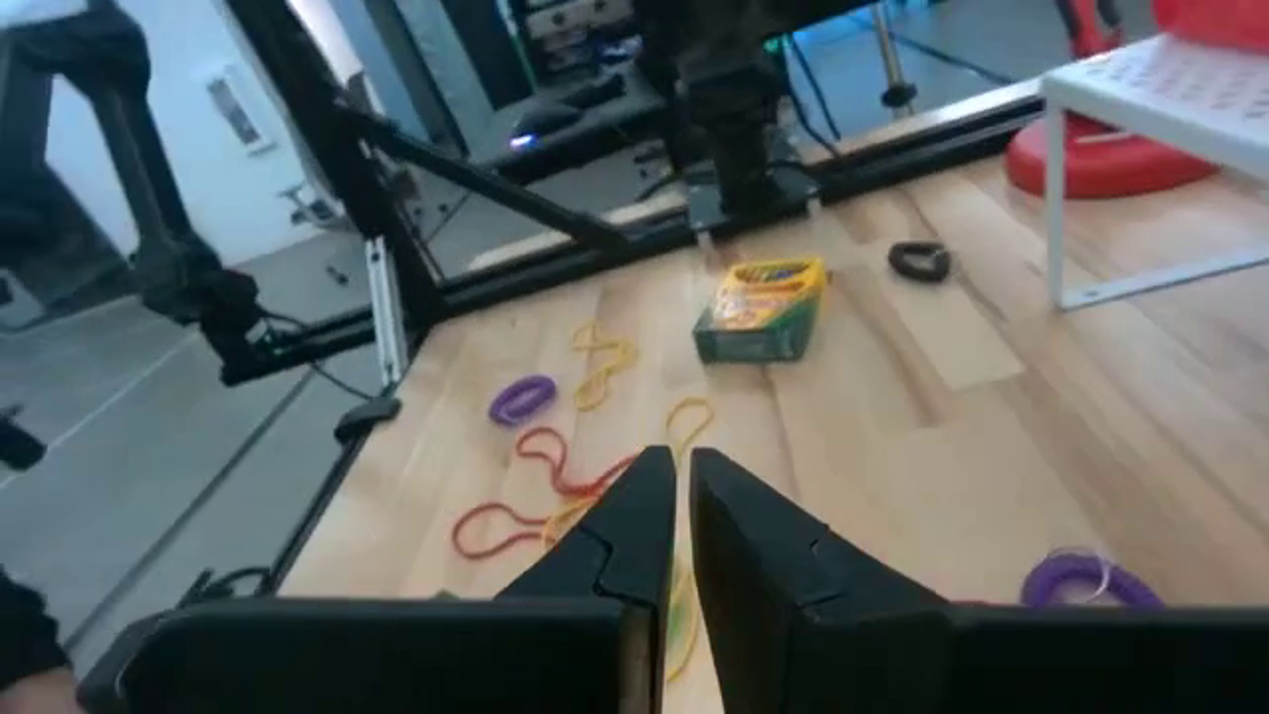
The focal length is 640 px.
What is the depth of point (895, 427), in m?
0.347
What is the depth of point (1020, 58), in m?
2.779
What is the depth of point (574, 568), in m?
0.065
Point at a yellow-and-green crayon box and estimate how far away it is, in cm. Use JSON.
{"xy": [756, 326], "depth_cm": 42.7}
